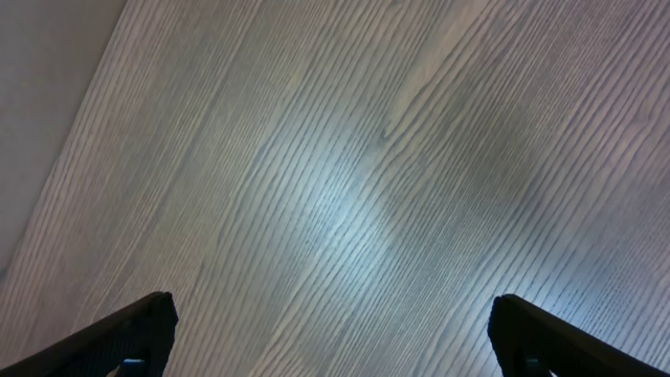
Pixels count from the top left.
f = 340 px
I want to know how far the spot at pixel (512, 265) is from the camera. 0.369 m.
what is the distance from camera to the spot at pixel (39, 309) minus the distance to the spot at pixel (460, 312) 0.095 m.
Quick one: depth of the spot at pixel (334, 307)? 0.403 m.
Give the depth of the spot at pixel (513, 123) relative to the camera. 0.365 m.
Tell me how far into the scene the spot at pixel (281, 302) sits, measured from the camera. 0.414 m.
Could you tell me how far apart the spot at pixel (513, 123) and the spot at pixel (334, 307) really are? 0.289 m.
Along the viewing direction, how far away is the spot at pixel (469, 105)? 0.372 m.
So how far is the spot at pixel (460, 312) from the spot at pixel (469, 105)? 0.231 m.
